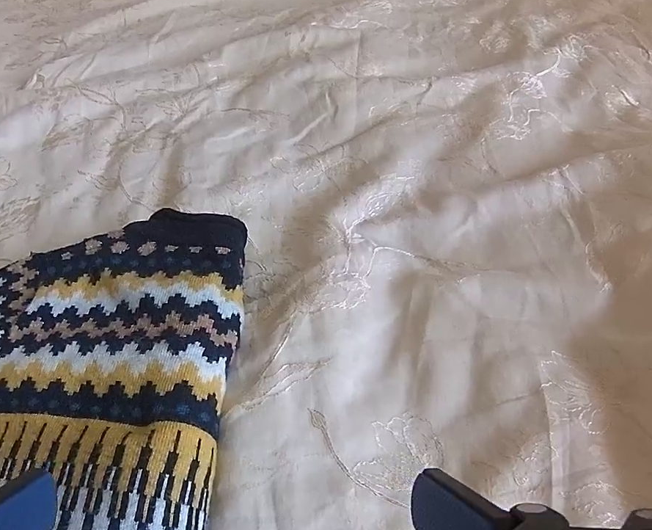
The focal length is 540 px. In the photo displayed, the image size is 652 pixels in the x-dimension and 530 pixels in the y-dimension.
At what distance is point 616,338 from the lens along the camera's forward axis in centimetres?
32.2

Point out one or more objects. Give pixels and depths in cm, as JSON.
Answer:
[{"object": "embroidered bedspread", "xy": [452, 198], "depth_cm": 43.0}]

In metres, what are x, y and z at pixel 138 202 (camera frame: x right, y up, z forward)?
(-0.153, 0.055, 0.434)

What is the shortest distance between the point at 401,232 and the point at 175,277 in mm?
173

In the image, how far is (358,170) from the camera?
1.506ft

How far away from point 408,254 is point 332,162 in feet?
0.403

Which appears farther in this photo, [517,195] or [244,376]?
[517,195]

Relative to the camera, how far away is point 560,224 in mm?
400

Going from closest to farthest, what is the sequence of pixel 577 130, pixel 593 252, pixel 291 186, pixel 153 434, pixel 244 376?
pixel 153 434 → pixel 244 376 → pixel 593 252 → pixel 291 186 → pixel 577 130

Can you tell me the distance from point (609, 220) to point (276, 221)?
0.857 feet

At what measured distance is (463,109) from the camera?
1.725 ft

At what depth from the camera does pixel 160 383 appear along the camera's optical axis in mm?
267

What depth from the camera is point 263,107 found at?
0.531m

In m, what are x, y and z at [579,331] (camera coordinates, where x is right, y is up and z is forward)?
(0.170, -0.038, 0.335)

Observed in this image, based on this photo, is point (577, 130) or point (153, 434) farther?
point (577, 130)

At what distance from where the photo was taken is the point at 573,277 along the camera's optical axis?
0.364 meters

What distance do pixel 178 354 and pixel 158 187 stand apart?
213 millimetres

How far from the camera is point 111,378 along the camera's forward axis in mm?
272
